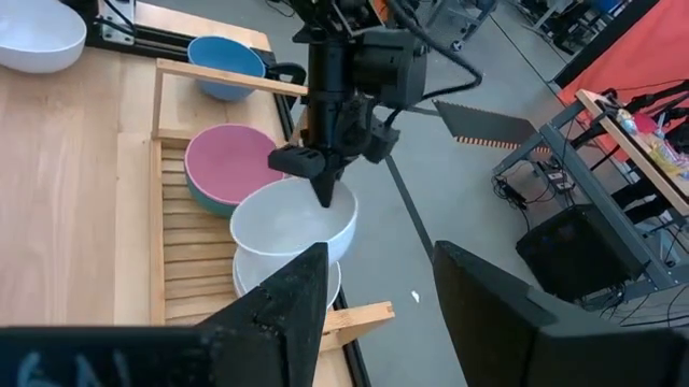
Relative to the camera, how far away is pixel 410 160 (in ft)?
7.663

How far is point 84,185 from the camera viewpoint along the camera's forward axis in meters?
0.501

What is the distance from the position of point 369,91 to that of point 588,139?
272.6 centimetres

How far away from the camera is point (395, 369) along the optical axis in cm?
144.7

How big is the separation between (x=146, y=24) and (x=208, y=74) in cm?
37.5

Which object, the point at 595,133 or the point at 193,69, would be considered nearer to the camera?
the point at 193,69

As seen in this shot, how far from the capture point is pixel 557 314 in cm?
6.1

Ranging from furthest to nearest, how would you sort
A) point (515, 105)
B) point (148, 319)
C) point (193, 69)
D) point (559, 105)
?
point (559, 105), point (515, 105), point (193, 69), point (148, 319)

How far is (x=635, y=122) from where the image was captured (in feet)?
7.055

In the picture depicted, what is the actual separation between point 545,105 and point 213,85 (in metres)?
4.465

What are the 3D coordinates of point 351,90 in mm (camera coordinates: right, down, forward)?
(7, -120, 395)

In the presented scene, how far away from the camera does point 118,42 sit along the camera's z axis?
2.156ft

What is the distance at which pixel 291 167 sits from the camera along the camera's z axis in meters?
0.373

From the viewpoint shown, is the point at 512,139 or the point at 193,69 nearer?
the point at 193,69

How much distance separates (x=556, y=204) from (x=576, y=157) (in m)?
0.456

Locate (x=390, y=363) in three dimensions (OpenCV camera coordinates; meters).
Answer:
(0.187, 0.707, 1.453)

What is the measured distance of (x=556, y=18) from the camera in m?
5.942
